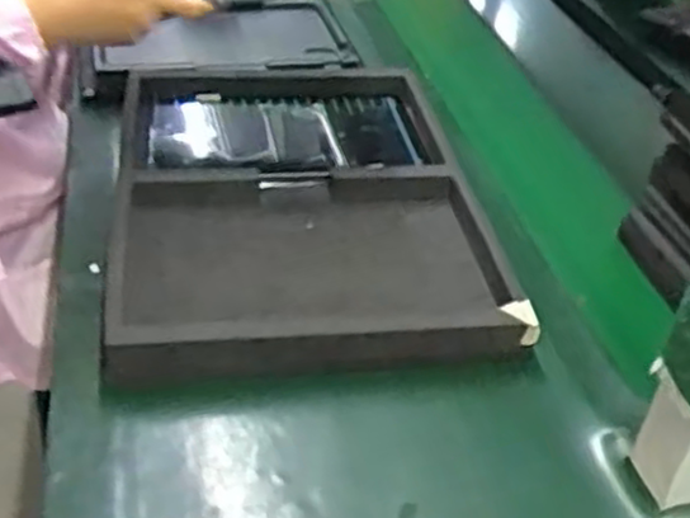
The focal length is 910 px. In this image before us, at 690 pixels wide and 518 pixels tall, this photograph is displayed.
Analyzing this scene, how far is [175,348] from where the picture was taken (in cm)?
59.2

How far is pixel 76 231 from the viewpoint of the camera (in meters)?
0.751

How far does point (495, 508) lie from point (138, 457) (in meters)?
0.218

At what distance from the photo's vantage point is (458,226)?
2.486ft

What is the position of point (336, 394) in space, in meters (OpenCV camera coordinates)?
(-0.005, 0.090, 0.607)

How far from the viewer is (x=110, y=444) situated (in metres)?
0.560

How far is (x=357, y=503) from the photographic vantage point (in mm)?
534

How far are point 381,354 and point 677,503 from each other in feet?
0.688

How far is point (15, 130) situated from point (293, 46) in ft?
1.000

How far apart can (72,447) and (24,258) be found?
44.4 centimetres

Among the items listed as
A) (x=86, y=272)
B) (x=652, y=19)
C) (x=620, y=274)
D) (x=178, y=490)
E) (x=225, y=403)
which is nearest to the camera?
(x=178, y=490)

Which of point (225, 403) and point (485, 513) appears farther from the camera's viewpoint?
point (225, 403)

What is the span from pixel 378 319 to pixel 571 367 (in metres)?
0.145

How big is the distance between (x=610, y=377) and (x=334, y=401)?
206 millimetres

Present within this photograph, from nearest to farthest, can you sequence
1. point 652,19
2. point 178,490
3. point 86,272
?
point 178,490
point 86,272
point 652,19

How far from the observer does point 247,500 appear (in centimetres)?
53.2

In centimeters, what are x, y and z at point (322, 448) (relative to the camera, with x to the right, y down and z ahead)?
(-1.4, 11.9, 56.9)

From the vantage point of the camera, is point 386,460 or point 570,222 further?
point 570,222

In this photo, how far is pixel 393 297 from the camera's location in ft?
2.221

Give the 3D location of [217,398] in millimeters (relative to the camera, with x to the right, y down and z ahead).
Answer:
(-83, 91, 597)

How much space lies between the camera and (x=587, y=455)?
0.576 metres

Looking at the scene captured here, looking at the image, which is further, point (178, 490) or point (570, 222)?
point (570, 222)

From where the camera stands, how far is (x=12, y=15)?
0.665m
